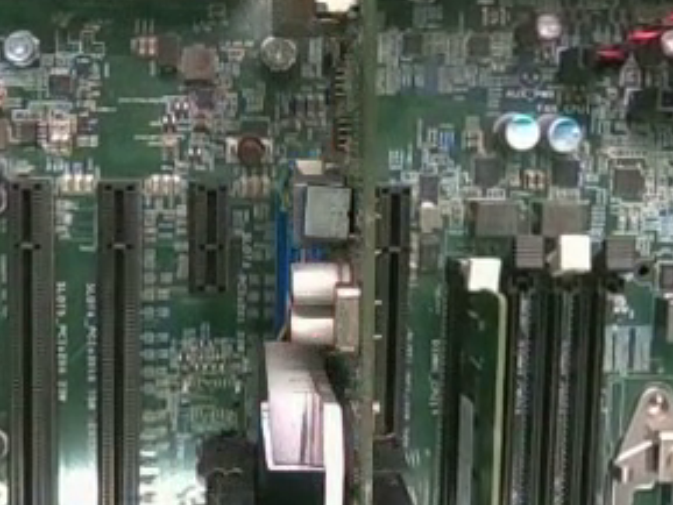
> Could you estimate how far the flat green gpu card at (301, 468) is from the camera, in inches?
4.9 inches from the camera.
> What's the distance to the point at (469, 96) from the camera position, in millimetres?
Somewhere near 215 millimetres.
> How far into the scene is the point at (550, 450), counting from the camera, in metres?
The camera is 0.226 metres from the point at (550, 450).
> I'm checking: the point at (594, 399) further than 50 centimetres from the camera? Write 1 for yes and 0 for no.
0
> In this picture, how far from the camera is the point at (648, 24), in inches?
Estimated at 8.7 inches.
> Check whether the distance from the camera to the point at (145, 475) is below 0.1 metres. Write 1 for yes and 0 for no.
0
